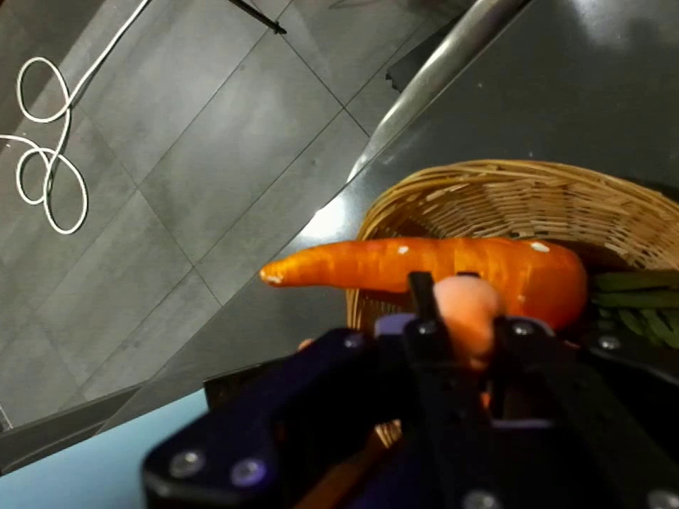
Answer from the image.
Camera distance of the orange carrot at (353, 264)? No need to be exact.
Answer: 0.2 metres
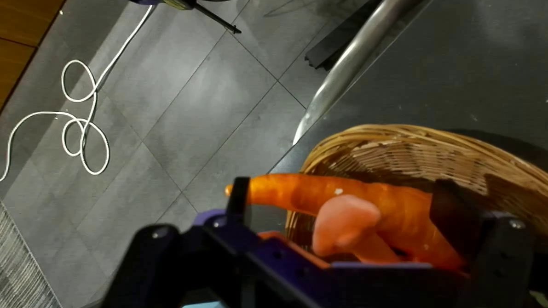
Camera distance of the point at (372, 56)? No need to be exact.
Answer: 0.3 metres
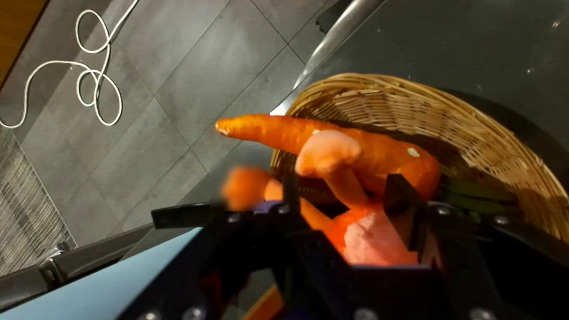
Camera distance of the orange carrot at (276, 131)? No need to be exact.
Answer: 0.2 metres
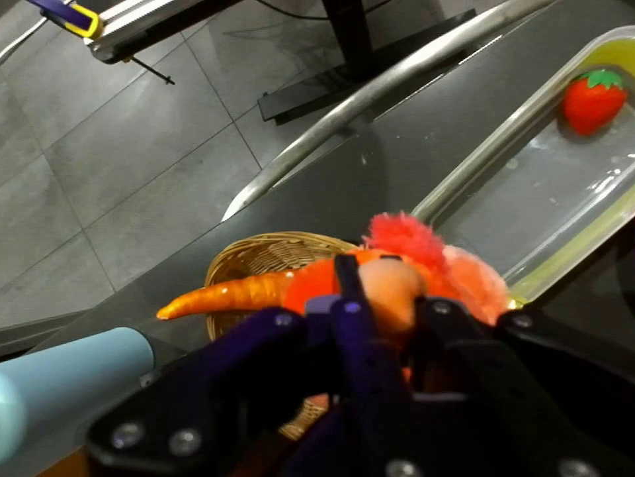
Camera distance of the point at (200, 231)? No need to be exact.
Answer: 1.4 metres
